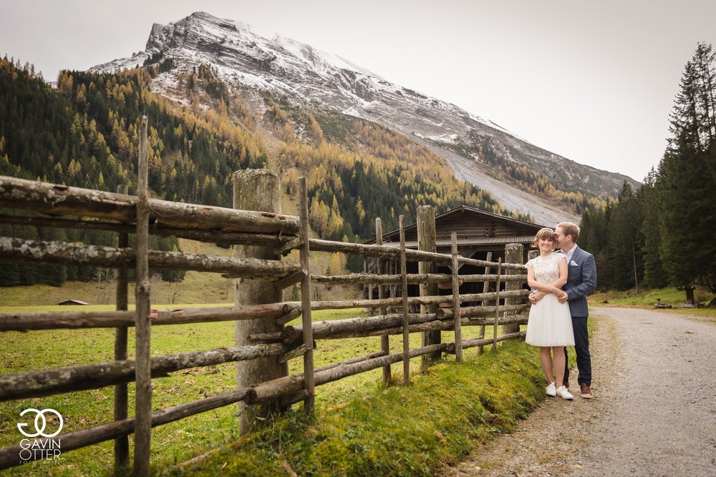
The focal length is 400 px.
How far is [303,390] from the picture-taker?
4.06m

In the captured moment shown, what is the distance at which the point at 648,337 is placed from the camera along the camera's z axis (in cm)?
1265

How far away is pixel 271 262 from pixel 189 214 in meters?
0.95

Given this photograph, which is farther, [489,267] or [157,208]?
[489,267]

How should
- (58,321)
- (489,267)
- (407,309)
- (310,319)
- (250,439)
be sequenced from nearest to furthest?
1. (58,321)
2. (250,439)
3. (310,319)
4. (407,309)
5. (489,267)

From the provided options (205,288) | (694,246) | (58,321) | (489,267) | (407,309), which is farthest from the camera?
(205,288)

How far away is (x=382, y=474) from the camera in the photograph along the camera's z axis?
3.54 meters

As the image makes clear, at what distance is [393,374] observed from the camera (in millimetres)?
6160

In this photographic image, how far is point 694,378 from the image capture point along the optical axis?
23.6 feet

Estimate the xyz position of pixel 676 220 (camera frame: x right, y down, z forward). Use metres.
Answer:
(22.53, -1.26, 28.30)

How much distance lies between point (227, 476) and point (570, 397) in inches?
206

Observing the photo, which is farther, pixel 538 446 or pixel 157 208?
pixel 538 446

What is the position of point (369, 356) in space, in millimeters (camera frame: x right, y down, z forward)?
(162, 1622, 5500)

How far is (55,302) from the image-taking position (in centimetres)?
5375

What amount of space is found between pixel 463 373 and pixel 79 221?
5.40 m

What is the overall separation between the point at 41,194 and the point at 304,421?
9.47 feet

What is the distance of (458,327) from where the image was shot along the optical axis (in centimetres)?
722

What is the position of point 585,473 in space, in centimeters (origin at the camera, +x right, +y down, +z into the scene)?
(210, 217, 370)

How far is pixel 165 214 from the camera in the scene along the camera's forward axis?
3.03 meters

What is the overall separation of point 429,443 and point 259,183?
3.25 m

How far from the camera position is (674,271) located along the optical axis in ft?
93.2

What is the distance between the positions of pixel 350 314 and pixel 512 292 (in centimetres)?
2051
